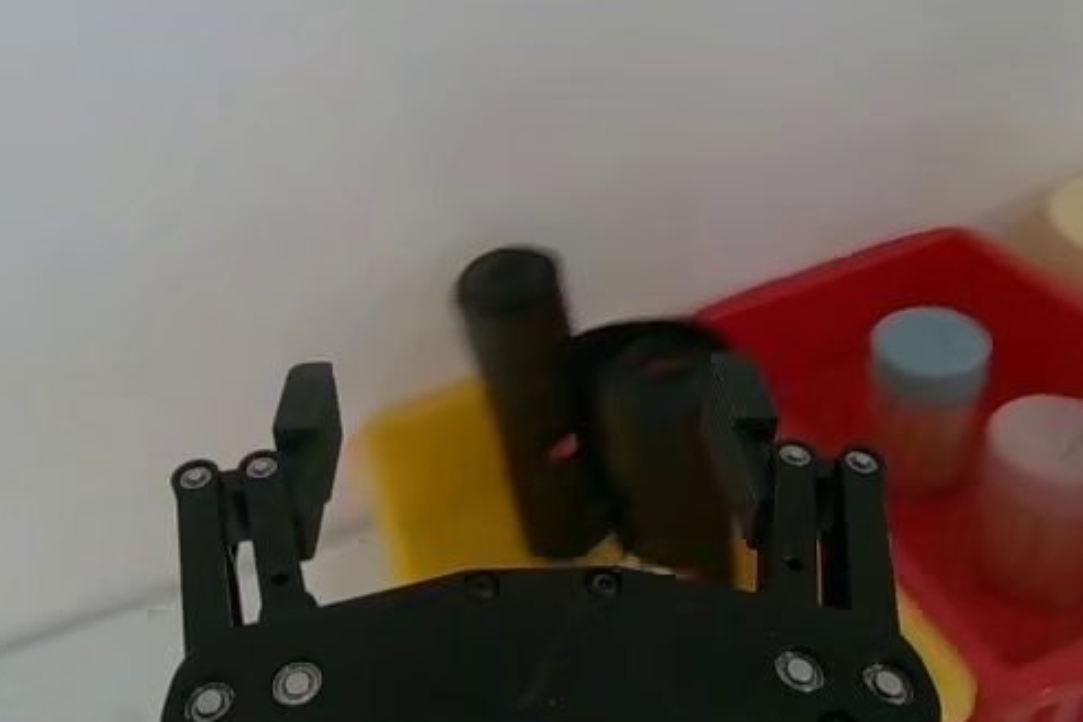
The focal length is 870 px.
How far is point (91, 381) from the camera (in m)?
0.41
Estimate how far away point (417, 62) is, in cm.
36.9
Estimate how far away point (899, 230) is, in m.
0.50
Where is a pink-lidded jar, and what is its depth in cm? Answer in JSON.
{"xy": [1059, 456], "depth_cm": 33.8}
